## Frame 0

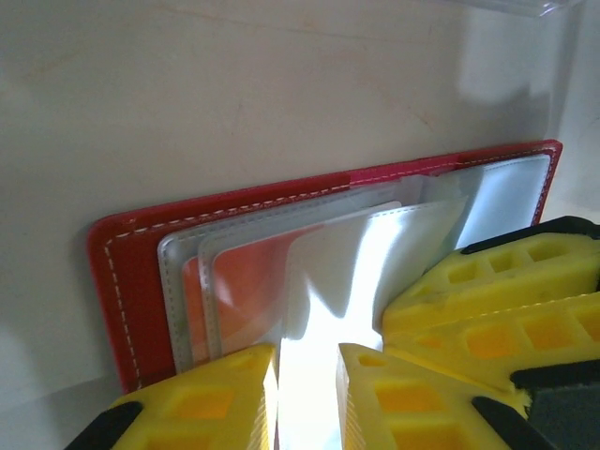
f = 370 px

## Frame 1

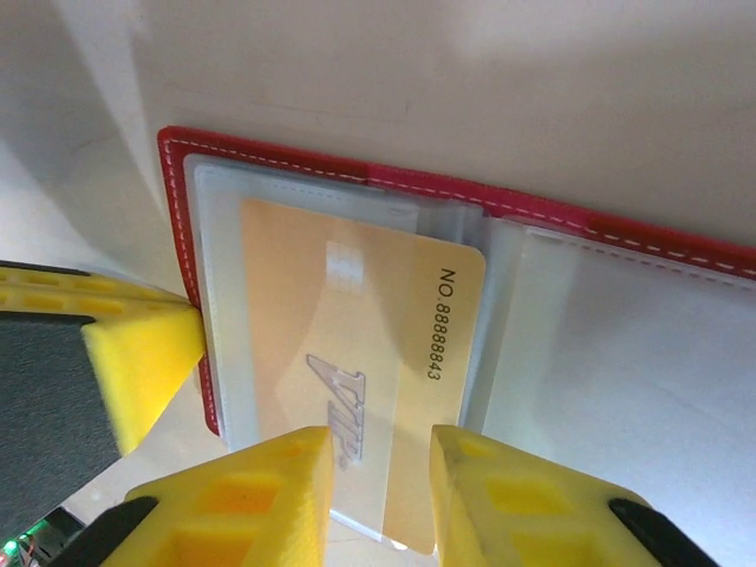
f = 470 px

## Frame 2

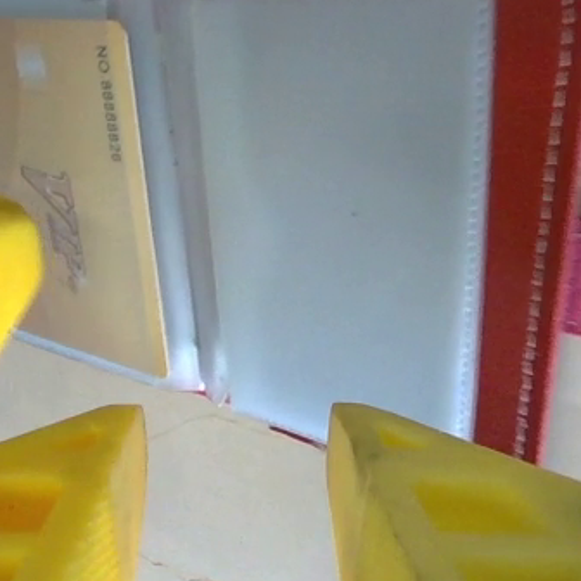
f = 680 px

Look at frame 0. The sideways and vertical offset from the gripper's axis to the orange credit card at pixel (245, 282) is 0.014 metres to the left and 0.023 metres up.
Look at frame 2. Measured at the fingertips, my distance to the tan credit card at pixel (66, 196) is 0.080 metres.
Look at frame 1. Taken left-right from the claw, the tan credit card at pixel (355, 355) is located 0.006 metres to the left.
